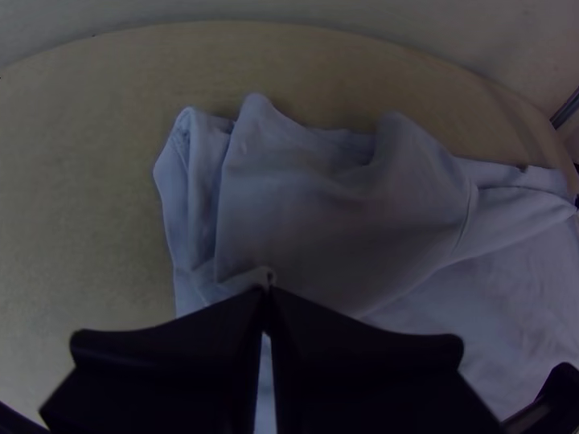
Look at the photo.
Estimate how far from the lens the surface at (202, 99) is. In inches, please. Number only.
7.8

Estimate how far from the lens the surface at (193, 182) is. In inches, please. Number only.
5.7

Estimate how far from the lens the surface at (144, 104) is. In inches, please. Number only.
7.2

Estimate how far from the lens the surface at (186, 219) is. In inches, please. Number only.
5.7

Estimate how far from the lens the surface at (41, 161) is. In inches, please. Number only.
5.7

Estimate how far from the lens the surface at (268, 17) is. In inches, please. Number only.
11.1

